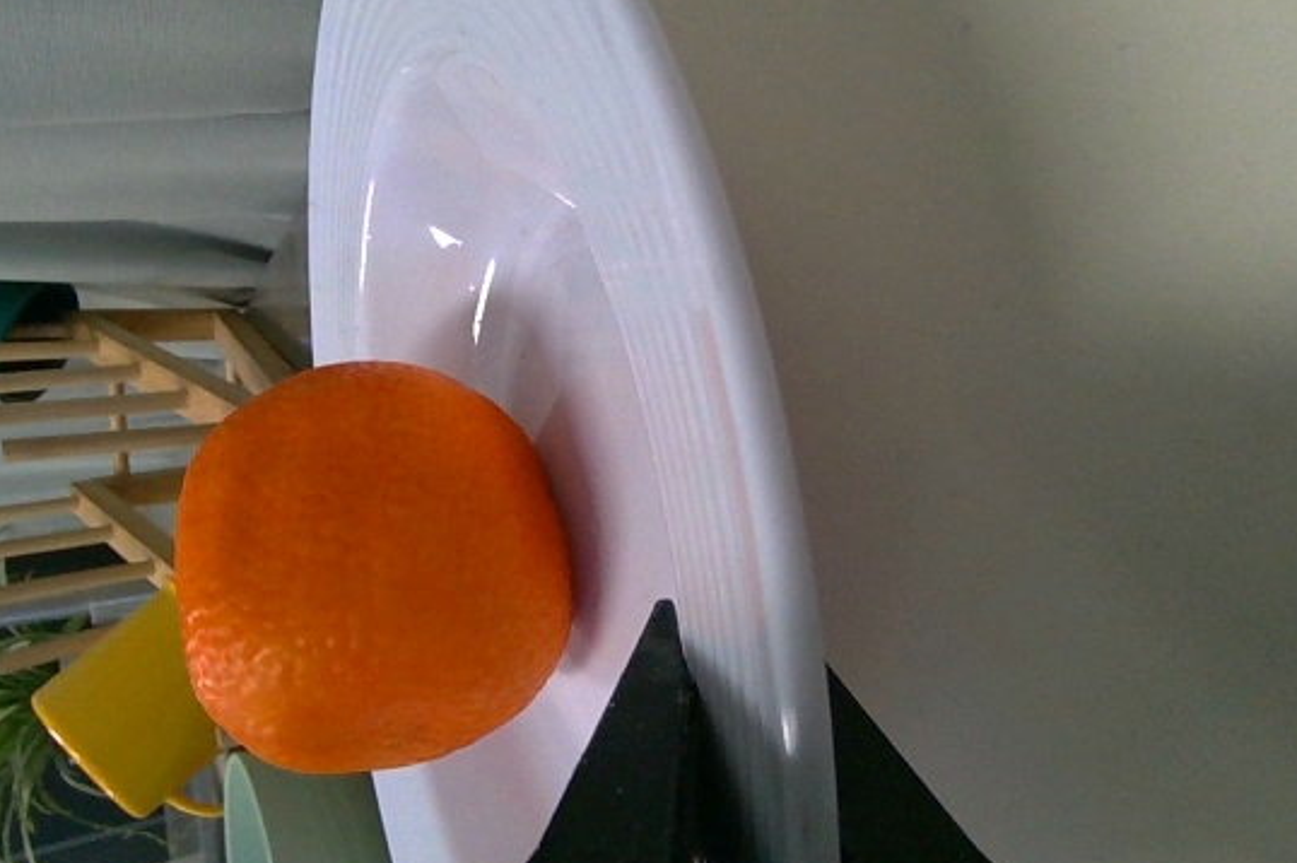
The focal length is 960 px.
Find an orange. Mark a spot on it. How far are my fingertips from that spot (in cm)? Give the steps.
Where the fingertips would meet: pixel (686, 625), depth ≈ 10.0 cm
Orange: pixel (377, 579), depth ≈ 14.1 cm
Ahead = object depth − fingertip depth = 14.1 − 10.0 = 4.1 cm
Right of the fingertips ≈ -4.2 cm
Down from the fingertips ≈ 0.3 cm
Total distance = √(ahead² + right² + down²) = √(4.1² + (-4.2)² + 0.3²) = 5.9 cm
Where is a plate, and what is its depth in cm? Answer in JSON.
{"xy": [521, 227], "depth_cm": 17.1}
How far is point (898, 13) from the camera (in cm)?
11.0
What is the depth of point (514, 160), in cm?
16.2
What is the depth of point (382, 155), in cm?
18.6
